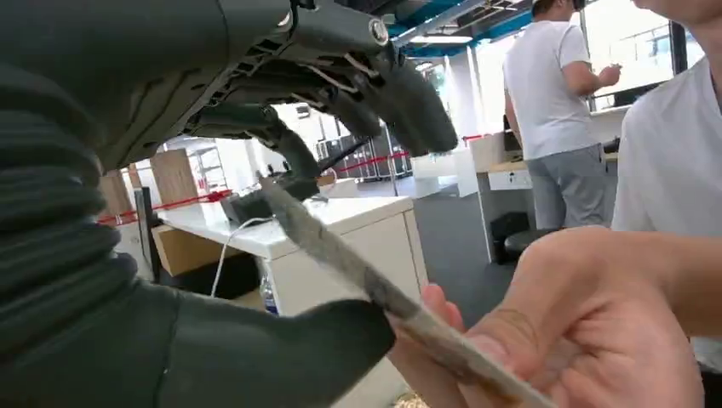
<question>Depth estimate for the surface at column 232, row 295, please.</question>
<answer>903 mm</answer>
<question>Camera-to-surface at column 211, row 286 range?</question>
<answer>898 mm</answer>
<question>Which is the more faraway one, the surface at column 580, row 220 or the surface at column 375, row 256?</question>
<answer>the surface at column 580, row 220</answer>
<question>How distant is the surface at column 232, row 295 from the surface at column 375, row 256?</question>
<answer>615 mm</answer>
